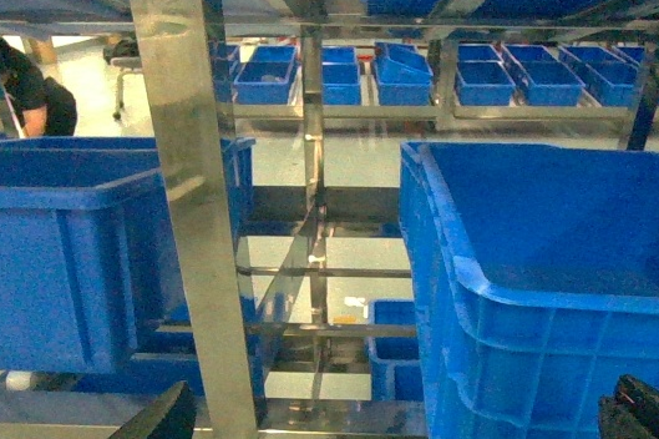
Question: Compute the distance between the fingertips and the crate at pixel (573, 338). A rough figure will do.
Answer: 172mm

